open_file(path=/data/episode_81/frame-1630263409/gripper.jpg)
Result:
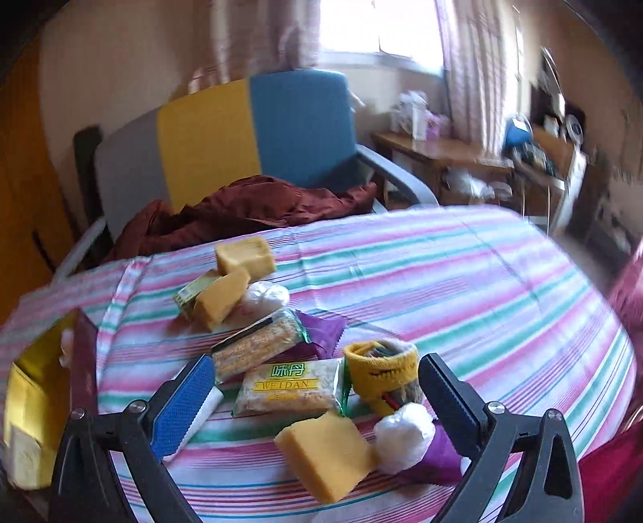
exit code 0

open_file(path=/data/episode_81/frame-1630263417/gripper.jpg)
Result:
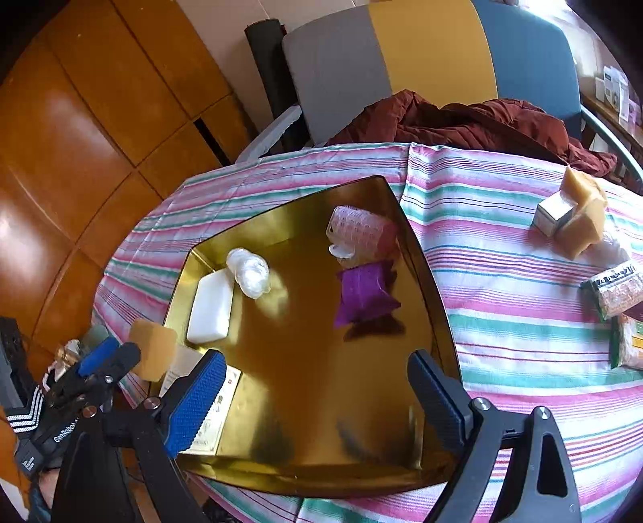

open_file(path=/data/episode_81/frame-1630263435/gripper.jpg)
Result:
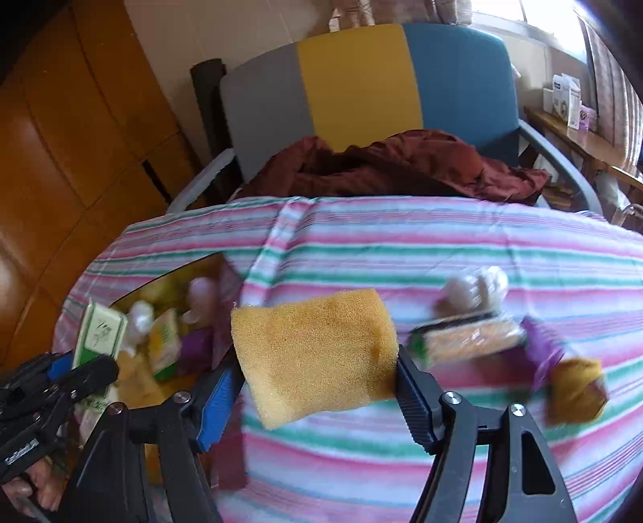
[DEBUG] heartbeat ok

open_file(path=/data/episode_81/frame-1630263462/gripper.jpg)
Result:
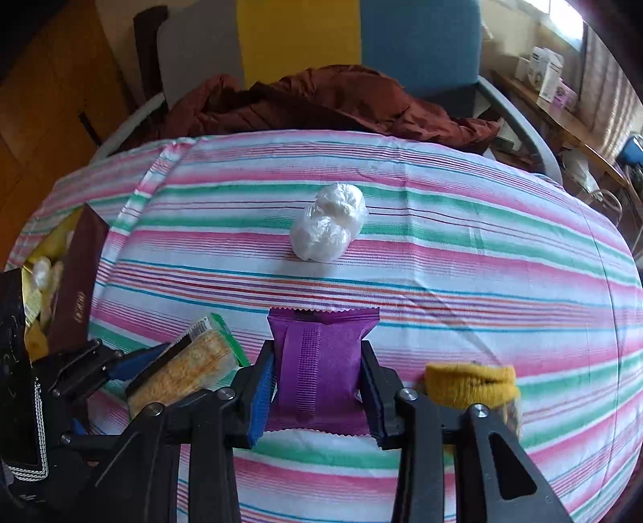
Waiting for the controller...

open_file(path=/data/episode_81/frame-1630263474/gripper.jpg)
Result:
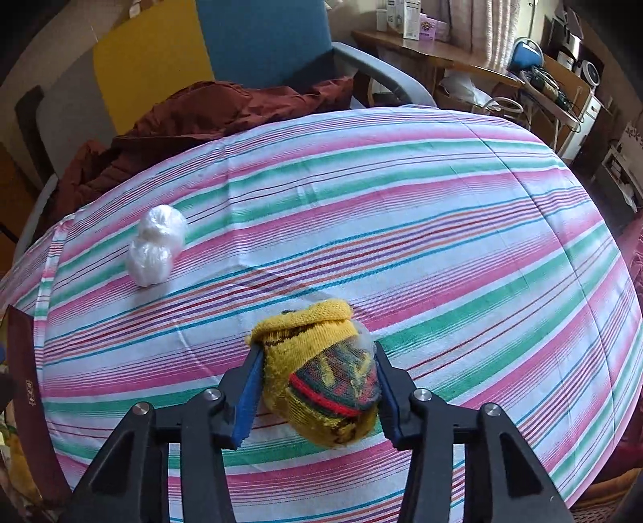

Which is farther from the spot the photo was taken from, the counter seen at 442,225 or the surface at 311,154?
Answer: the surface at 311,154
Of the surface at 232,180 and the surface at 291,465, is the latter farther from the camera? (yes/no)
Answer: no
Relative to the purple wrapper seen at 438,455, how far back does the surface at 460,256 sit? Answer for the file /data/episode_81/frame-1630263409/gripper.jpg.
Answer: ~8.6 inches
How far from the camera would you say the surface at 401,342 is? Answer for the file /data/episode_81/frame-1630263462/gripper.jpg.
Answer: ~6.6 inches
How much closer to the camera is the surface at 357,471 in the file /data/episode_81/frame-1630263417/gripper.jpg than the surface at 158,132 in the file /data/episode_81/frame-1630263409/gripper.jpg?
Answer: 21.1 inches
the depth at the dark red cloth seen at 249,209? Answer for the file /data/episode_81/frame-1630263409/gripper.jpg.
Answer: ~20.3 inches
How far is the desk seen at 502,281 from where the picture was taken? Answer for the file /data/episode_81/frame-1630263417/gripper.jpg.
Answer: ~7.3 inches
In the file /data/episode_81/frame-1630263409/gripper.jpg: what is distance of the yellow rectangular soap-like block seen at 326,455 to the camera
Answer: ~5.3 inches
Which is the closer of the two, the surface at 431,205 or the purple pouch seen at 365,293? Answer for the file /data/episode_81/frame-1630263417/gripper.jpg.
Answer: the purple pouch seen at 365,293
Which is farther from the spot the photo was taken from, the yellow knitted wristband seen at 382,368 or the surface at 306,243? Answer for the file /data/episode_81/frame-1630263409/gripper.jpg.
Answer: the surface at 306,243
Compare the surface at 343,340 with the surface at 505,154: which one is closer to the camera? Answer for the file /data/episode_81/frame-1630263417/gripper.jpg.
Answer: the surface at 343,340
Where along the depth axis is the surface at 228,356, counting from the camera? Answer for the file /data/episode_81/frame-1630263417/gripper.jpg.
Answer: ~10.1 inches
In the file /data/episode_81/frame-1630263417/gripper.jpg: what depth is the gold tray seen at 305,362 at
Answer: ~8.7 inches
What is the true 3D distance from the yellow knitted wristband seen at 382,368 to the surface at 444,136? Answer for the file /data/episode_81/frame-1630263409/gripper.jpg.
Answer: ~54.7 inches
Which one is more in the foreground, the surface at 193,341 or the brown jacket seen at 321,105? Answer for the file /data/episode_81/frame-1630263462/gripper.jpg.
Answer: the surface at 193,341
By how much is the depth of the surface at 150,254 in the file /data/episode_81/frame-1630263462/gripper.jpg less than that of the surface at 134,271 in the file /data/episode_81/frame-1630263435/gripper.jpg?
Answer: 10.5 inches
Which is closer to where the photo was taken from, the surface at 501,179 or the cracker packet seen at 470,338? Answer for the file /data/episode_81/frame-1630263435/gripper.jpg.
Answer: the cracker packet seen at 470,338
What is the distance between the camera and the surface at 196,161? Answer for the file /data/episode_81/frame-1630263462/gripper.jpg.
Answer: ~11.0 inches
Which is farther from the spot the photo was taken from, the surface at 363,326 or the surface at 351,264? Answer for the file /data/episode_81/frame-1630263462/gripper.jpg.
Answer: the surface at 351,264
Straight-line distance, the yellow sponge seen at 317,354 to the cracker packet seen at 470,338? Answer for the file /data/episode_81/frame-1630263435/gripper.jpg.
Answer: ~6.3 inches
